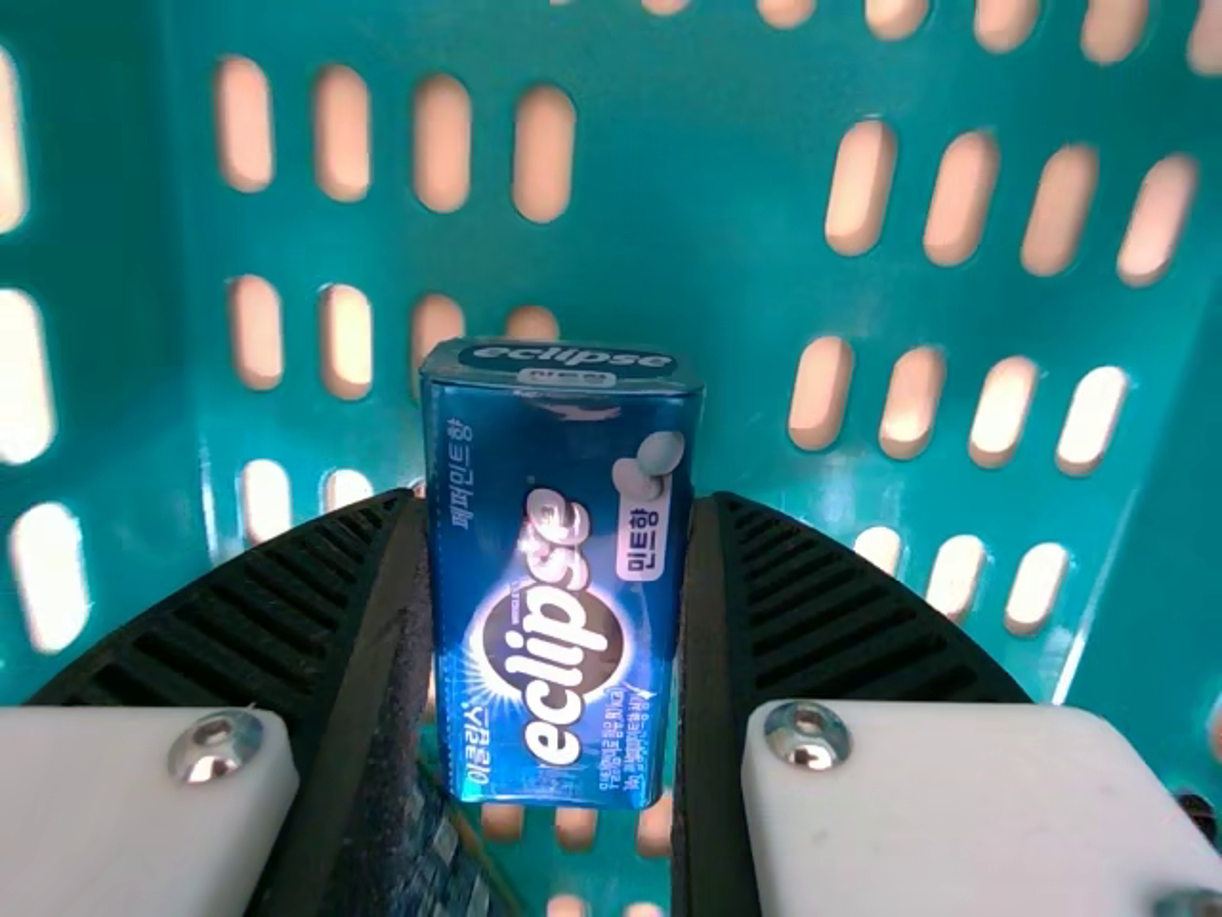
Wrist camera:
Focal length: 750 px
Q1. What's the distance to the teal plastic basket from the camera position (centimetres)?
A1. 13.7 centimeters

